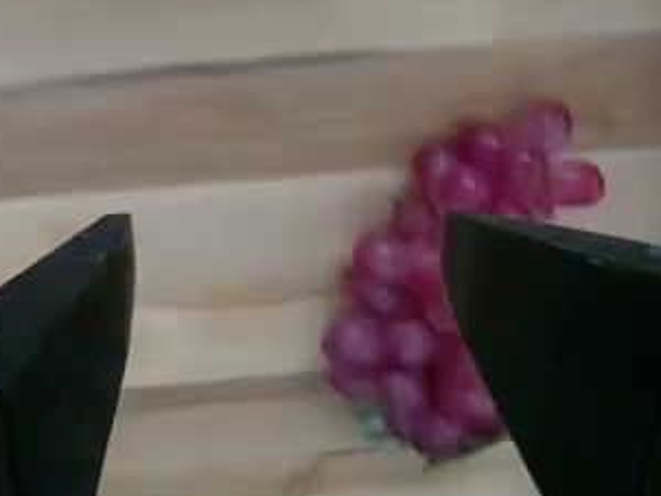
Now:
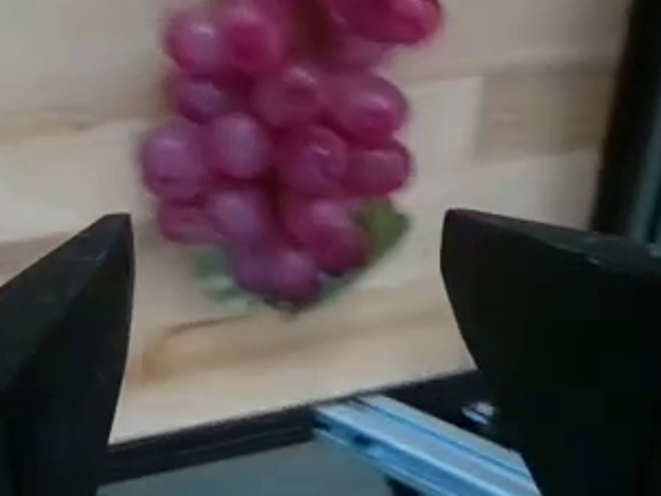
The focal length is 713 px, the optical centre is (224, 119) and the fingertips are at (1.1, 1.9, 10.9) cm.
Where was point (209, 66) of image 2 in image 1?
[388, 280]
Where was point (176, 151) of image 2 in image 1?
[355, 334]
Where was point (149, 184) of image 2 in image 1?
[325, 349]
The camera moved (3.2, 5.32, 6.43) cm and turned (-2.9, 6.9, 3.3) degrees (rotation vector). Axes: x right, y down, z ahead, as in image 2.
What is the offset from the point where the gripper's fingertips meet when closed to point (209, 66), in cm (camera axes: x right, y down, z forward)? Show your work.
Match in image 1: (388, 280)
Lens distortion: small
Corrected for the turn = (388, 280) rotated by (2.9, -6.9, -3.3) degrees = (306, 233)
Parallax in y = 233 - 66 = 167 px
Pixels from centre = 233 - 119 = 114 px
Depth = (focal length · move down - pixels from centre · move ahead) / parallax = (713 · 5.32 - 114 · 6.43) / 167 = (3793.16 - 733.02) / 167 = 3060.14 / 167 = 18.3 cm
Right of the camera = (x - centre x) · depth / focal length = (209 - 224) · 18.3 / 713 = -0.4 cm
Down from the camera = (y - centre y) · depth / focal length = (66 - 119) · 18.3 / 713 = -1.4 cm
Offset = (right, down, depth) - fingertips = (-0.4, -1.4, 18.3) - (1.1, 1.9, 10.9) = (-1.5, -3.3, 7.4) cm
Between the fingers? no
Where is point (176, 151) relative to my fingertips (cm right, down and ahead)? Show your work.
Match in image 1: (355, 334)
Lens distortion: small
Corrected for the turn = (355, 334) rotated by (2.9, -6.9, -3.3) degrees = (277, 287)
Parallax in y = 287 - 151 = 136 px
Pixels from centre = 287 - 119 = 168 px
Depth = (focal length · move down - pixels from centre · move ahead) / parallax = (713 · 5.32 - 168 · 6.43) / 136 = (3793.16 - 1080.24) / 136 = 2712.92 / 136 = 19.9 cm
Right of the camera = (x - centre x) · depth / focal length = (176 - 224) · 19.9 / 713 = -1.3 cm
Down from the camera = (y - centre y) · depth / focal length = (151 - 119) · 19.9 / 713 = 0.9 cm
Offset = (right, down, depth) - fingertips = (-1.3, 0.9, 19.9) - (1.1, 1.9, 10.9) = (-2.4, -1.0, 9.0) cm
Between the fingers? no
